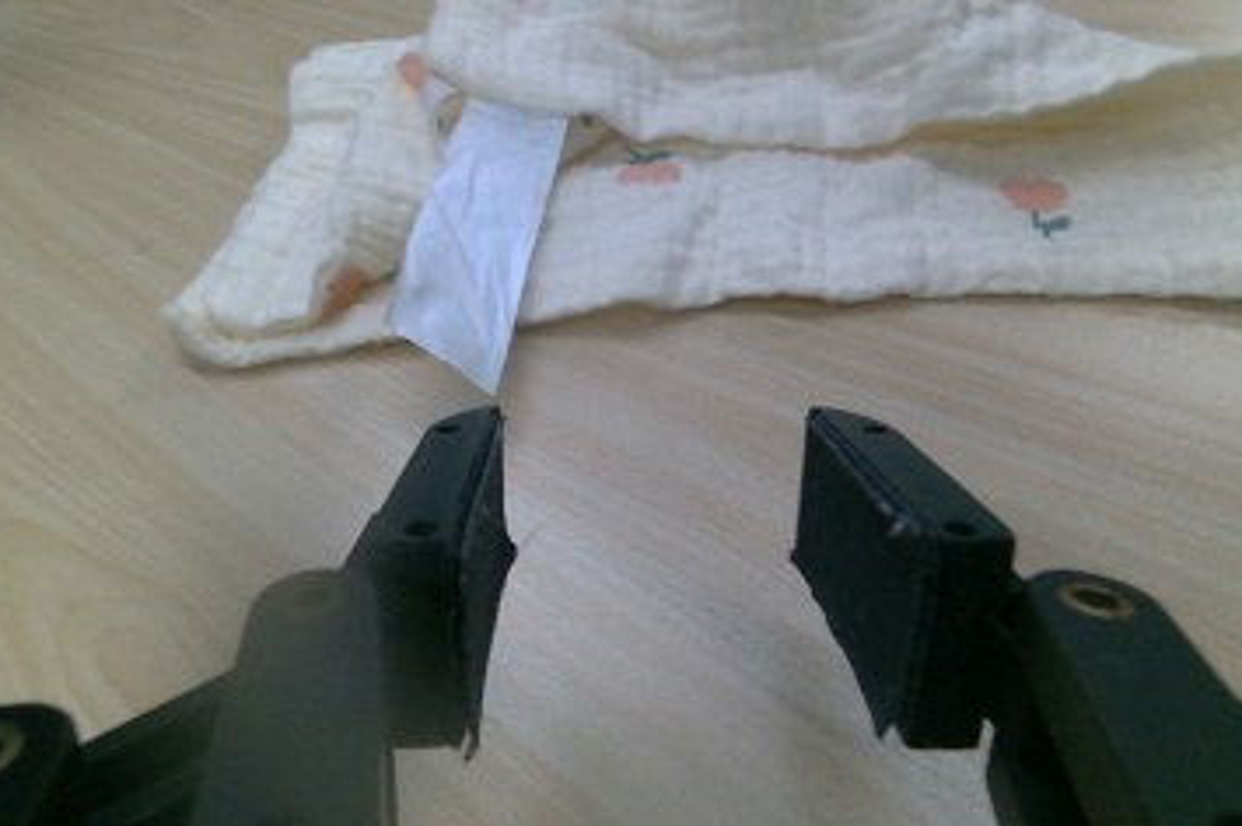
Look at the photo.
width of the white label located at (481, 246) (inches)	1.1
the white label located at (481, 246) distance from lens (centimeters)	18.4
